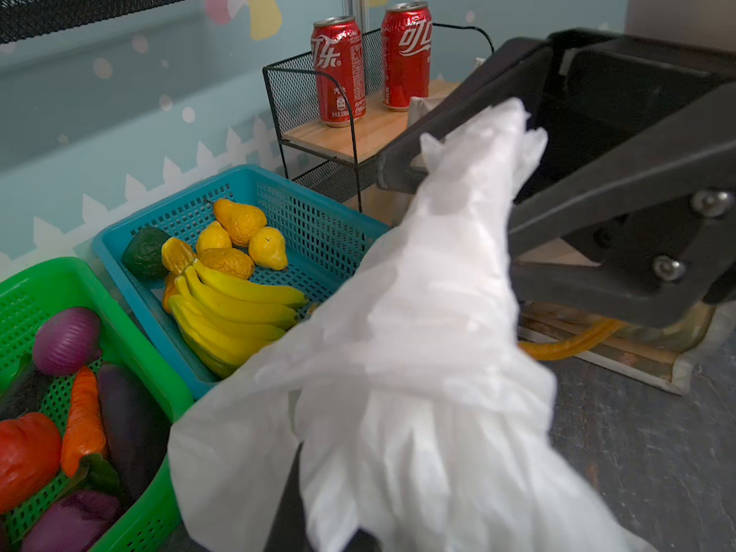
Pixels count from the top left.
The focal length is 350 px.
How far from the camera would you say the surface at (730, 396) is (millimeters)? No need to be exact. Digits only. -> 375
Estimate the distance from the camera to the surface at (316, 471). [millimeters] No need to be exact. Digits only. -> 64
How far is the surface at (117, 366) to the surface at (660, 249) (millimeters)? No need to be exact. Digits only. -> 445
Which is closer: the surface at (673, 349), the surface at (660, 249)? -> surface at (660, 249)
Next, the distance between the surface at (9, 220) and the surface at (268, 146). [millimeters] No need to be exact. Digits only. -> 401
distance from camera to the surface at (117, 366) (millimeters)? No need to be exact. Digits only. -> 357
